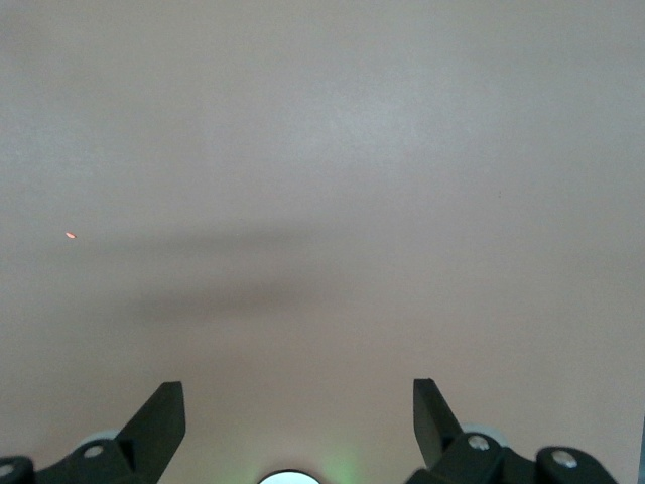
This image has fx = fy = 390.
Operator: Not the pixel distance, the real one: how far is point (302,80) from point (574,252)?
Robot: about 536 mm
Operator: How far away from the viewer does point (59,429) sit?
Robot: about 694 mm
Operator: Tell me the distance between the camera and point (429,343).
Robot: about 686 mm
Operator: If I'm looking through this camera, how far away is point (302,80)?
Robot: about 592 mm
Operator: Work out how far point (430,349) is from the camera's viewpoint.
Robot: about 689 mm
Operator: i need the depth for point (13,354)
Robot: about 664 mm
Operator: Distance of point (476,343) from the lens?
Robot: about 689 mm
